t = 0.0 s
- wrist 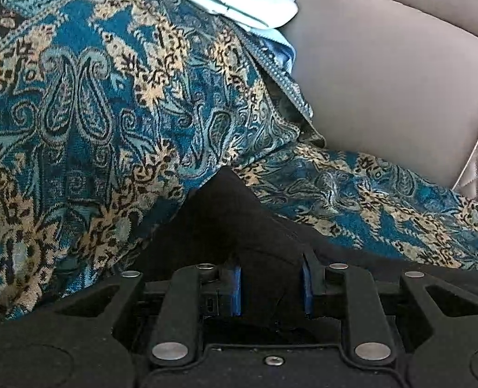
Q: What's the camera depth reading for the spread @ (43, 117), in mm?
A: 183
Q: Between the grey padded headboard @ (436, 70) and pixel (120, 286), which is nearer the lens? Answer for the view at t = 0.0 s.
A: pixel (120, 286)
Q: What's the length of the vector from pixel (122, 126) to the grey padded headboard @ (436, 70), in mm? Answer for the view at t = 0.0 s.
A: 379
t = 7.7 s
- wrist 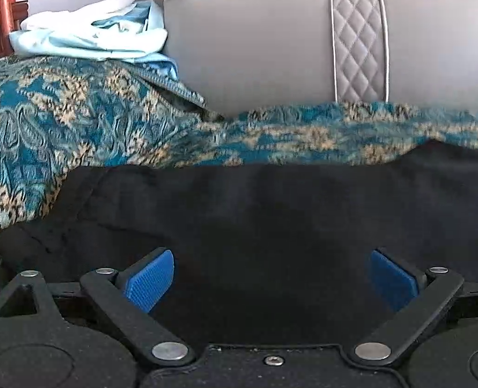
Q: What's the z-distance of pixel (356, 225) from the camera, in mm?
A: 209
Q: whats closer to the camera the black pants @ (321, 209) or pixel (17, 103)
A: black pants @ (321, 209)
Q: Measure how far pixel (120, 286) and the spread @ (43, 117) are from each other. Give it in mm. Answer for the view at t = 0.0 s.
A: 146
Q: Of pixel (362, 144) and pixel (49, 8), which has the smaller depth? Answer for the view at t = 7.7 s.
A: pixel (362, 144)
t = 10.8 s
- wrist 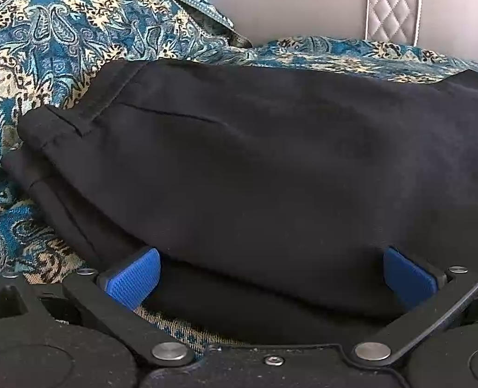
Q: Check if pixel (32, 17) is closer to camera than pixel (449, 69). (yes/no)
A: Yes
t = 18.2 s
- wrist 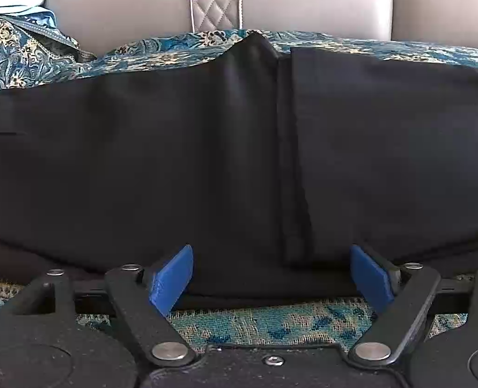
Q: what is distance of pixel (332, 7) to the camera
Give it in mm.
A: 510
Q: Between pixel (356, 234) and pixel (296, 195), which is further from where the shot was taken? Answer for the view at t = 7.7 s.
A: pixel (296, 195)
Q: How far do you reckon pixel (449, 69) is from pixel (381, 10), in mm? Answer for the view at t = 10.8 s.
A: 156
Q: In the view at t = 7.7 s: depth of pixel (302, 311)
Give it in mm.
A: 167
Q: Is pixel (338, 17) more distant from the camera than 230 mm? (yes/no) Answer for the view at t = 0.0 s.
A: Yes
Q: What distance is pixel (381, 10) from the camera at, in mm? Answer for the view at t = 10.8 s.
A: 437
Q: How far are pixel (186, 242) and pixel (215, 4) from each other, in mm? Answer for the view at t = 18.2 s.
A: 471
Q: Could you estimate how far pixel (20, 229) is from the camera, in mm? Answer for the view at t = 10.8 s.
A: 178
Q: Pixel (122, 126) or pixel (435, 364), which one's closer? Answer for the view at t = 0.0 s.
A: pixel (435, 364)
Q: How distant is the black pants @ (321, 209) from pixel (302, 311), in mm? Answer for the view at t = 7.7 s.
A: 83
